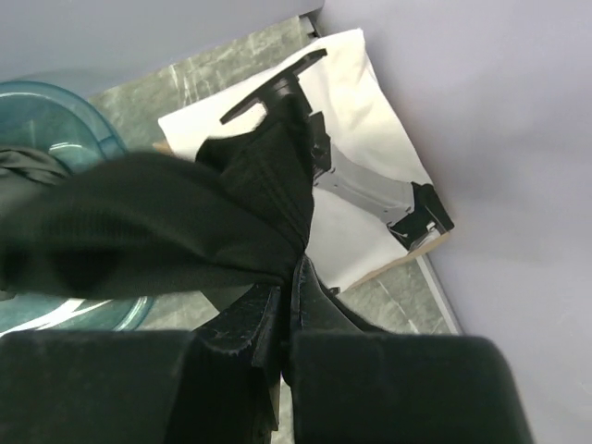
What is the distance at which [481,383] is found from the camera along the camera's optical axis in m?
0.03

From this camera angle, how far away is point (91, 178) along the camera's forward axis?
4.91 inches

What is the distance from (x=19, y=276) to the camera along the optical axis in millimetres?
118

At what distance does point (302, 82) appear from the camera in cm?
32.8

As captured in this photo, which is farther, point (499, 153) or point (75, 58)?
point (75, 58)

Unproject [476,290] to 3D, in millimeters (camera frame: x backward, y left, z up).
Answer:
(-403, -193, -79)

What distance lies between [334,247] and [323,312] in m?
0.27

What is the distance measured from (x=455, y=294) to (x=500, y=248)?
14.2 cm

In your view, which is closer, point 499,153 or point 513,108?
point 513,108

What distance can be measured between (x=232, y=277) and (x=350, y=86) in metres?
0.27

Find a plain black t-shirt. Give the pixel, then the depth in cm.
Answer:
(156, 227), 11.8 cm

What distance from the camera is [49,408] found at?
30 millimetres

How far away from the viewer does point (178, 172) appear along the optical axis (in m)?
0.14

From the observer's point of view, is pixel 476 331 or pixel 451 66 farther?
pixel 476 331

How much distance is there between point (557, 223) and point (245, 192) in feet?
0.78

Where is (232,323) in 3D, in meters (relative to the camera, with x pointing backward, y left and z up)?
(-0.081, 0.016, -0.023)

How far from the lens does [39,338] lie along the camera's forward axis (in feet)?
0.11

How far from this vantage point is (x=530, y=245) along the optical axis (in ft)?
0.96
